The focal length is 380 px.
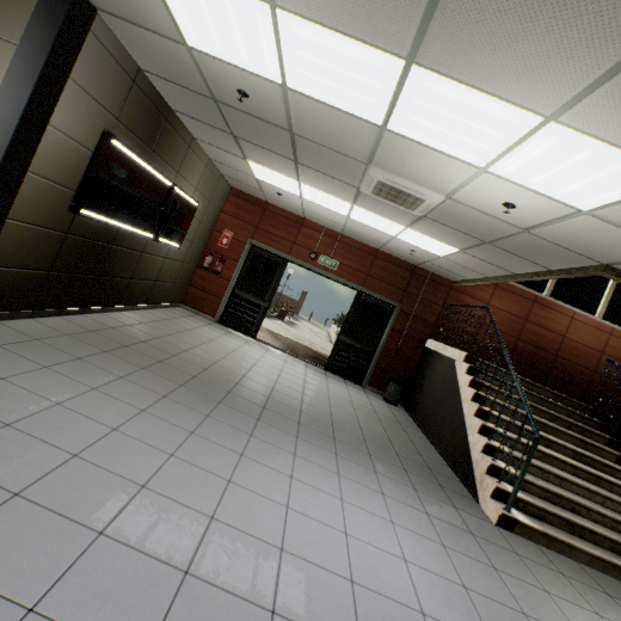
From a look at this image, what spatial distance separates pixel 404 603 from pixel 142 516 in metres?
1.77

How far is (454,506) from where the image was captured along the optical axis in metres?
4.60

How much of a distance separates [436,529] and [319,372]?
5414 millimetres

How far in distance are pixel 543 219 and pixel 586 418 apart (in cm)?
474

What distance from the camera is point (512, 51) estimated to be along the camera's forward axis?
2.05 metres

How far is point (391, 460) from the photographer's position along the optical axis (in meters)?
5.23

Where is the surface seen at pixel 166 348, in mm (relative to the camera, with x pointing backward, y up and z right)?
(-5774, -549, -2166)

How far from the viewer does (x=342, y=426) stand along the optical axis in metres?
5.73

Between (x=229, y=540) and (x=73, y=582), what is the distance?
911 mm

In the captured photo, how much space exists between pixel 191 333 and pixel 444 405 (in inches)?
197

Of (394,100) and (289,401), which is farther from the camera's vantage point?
(289,401)

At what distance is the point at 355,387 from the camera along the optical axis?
9.14 metres

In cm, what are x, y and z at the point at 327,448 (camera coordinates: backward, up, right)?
(-466, -163, 20)

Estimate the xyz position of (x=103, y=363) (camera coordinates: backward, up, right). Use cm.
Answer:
(-423, -57, -228)

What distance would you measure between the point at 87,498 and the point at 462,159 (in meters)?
3.83

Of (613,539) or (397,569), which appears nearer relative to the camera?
(397,569)

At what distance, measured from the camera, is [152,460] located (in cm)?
292

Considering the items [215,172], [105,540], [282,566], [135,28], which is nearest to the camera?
[105,540]

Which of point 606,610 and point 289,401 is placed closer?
point 606,610

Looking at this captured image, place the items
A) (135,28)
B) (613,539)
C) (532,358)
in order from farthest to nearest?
1. (532,358)
2. (613,539)
3. (135,28)

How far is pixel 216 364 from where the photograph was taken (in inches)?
238

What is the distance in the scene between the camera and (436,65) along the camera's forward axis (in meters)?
2.38

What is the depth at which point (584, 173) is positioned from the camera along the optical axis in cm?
289
